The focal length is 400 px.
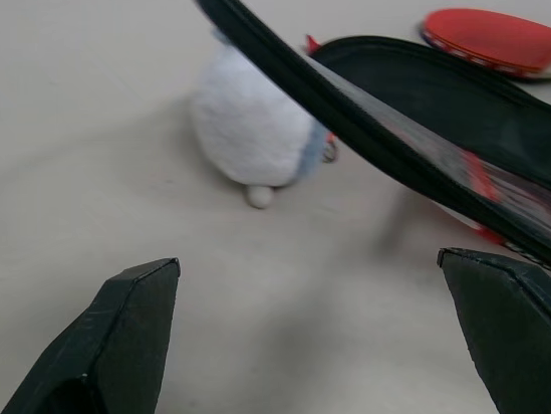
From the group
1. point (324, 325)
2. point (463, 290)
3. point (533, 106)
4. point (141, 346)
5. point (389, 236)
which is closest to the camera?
point (141, 346)

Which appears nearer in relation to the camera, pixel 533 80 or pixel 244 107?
pixel 244 107

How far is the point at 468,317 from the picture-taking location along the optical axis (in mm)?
92

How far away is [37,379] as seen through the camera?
0.190 feet

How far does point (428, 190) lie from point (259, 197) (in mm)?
98

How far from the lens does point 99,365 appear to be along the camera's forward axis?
0.197ft

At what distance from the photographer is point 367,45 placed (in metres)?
0.354

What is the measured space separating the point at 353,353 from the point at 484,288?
0.284 ft

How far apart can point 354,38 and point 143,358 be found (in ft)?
1.151

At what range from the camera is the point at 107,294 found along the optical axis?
0.242ft

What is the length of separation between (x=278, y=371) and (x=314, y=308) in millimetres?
34

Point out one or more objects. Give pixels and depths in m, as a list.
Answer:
- small white fluffy toy [254,131]: 0.184 m

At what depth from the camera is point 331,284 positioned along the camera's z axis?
0.606 feet

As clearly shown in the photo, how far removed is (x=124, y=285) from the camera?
0.251 ft

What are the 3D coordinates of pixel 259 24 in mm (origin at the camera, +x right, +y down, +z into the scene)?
(-4, -50, 111)

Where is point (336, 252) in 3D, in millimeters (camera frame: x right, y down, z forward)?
(31, 23, 199)

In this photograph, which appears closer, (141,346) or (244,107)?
(141,346)

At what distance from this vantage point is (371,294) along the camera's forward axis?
18.3 centimetres
